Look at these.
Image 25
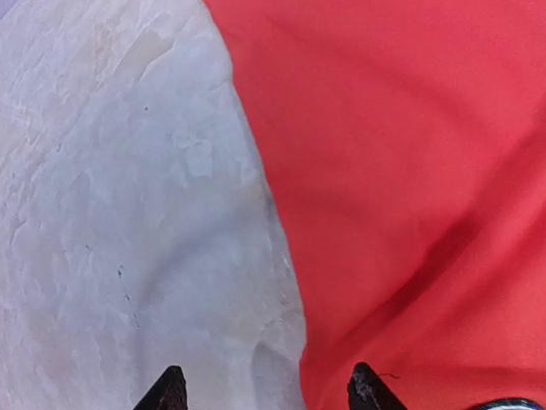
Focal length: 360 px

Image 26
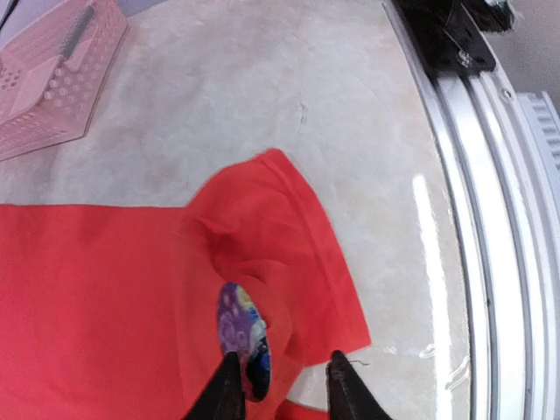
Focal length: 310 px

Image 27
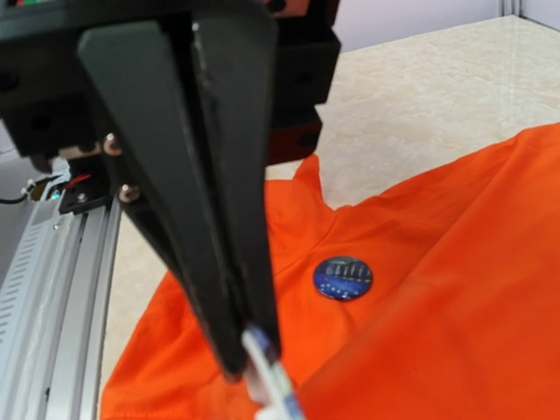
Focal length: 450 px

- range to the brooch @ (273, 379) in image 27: 7.1cm
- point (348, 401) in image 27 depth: 24.5cm
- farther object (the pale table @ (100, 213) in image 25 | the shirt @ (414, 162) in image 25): the pale table
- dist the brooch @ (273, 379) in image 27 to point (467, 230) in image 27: 29.8cm
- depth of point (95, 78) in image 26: 29.7cm
